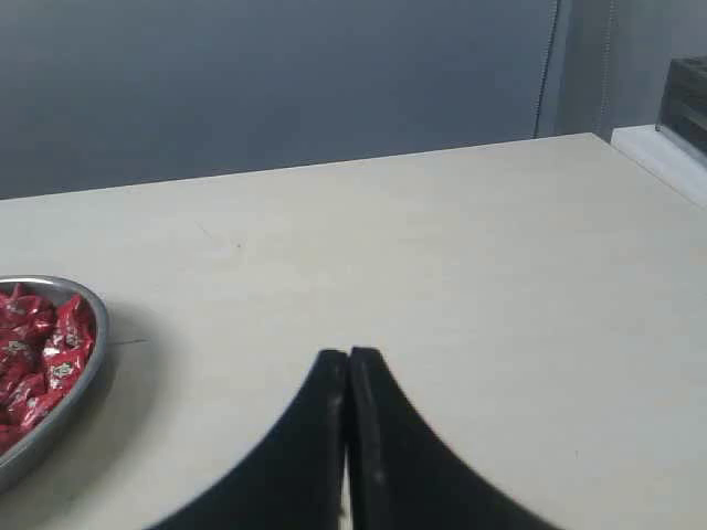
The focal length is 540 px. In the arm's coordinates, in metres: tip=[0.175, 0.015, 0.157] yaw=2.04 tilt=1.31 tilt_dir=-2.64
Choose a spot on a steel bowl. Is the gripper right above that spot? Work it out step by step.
Steel bowl: at (28, 452)
Spot straight below the gripper: below the image
Gap right in the image: about -0.195 m
Gap up in the image: about 0.102 m
Image right, in the arm's axes = (cos(yaw), sin(yaw)) = (cos(2.04), sin(2.04)) = (-0.452, 0.892)
Image up, in the arm's axes = (-sin(yaw), cos(yaw)) = (-0.892, -0.452)
Move = gap right * image right + gap up * image up = -0.195 * (-0.452, 0.892) + 0.102 * (-0.892, -0.452) = (-0.003, -0.220) m
Goal = tip + move = (0.175, 0.015) + (-0.003, -0.220) = (0.172, -0.205) m
Distance to move = sqrt((-0.003)^2 + (-0.220)^2) = 0.220 m
Lined up (within 0.02 m)? 0.220 >= 0.02, so no
